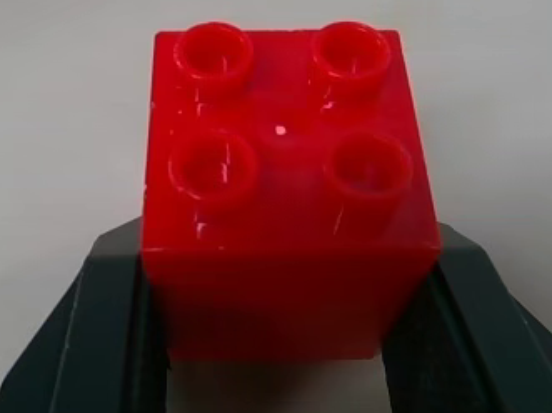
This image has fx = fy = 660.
narrower than 3 inches, the red cube? Yes or no? -> Yes
